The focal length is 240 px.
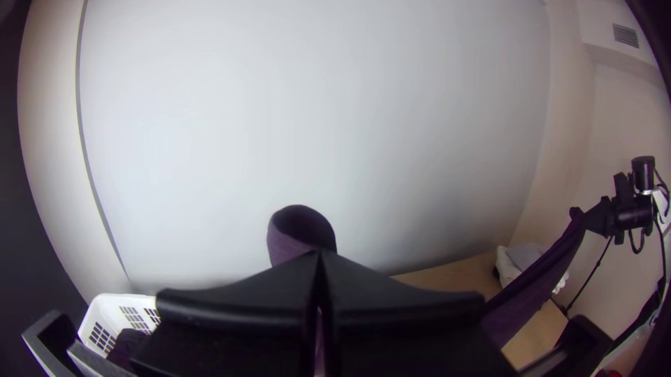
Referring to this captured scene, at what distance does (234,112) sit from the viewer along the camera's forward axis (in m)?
0.561

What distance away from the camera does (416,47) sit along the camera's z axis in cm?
54.9

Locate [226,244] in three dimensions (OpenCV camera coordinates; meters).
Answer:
(-0.292, 0.162, 0.709)

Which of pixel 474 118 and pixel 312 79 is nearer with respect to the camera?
pixel 312 79

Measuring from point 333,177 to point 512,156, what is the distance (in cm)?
78.9

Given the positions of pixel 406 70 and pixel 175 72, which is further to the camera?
pixel 406 70

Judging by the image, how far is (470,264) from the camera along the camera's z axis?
749 mm

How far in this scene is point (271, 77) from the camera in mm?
540

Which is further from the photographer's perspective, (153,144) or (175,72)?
(153,144)

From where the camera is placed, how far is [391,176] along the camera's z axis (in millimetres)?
697

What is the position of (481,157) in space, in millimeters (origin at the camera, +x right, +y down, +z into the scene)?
(596, -132, 733)

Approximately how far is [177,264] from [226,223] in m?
0.275

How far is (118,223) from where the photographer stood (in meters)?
0.624

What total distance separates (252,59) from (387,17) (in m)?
0.379

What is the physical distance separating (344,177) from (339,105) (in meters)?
0.201

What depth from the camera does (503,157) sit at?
755 mm

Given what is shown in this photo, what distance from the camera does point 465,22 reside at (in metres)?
0.519

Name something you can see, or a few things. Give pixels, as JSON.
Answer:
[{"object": "t-shirt", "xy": [293, 238]}]
